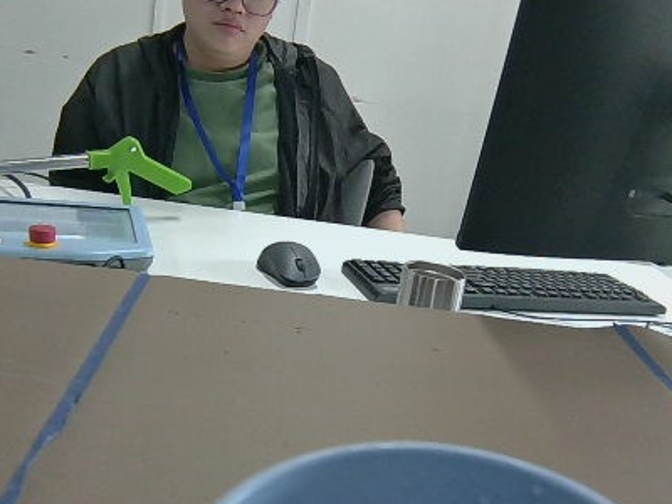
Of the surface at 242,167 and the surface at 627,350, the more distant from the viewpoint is the surface at 242,167.
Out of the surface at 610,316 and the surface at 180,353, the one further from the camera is the surface at 610,316.
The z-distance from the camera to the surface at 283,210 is 1.381 meters.
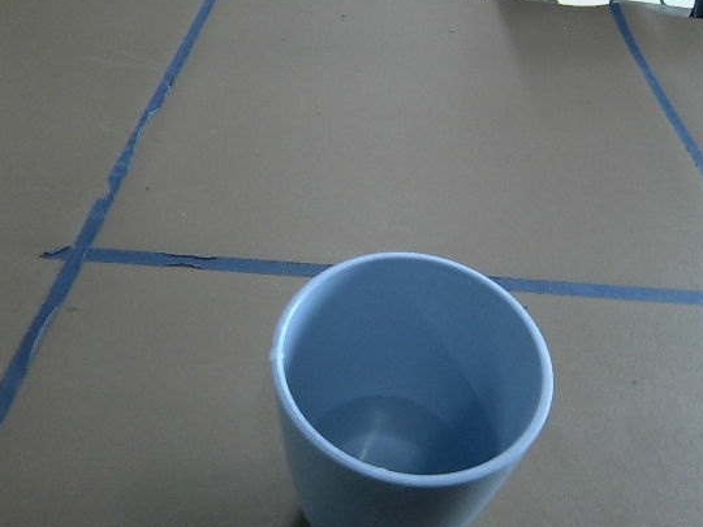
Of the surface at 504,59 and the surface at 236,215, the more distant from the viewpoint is the surface at 504,59.
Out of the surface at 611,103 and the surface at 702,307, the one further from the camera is the surface at 611,103.
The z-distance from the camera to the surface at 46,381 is 0.275 meters.
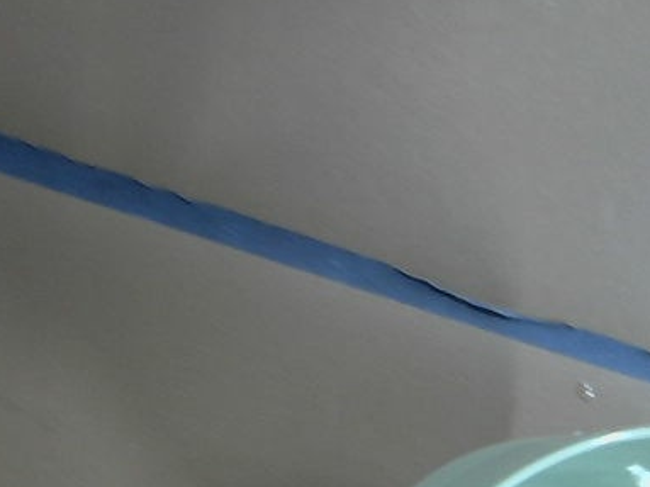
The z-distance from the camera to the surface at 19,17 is 0.203 meters.
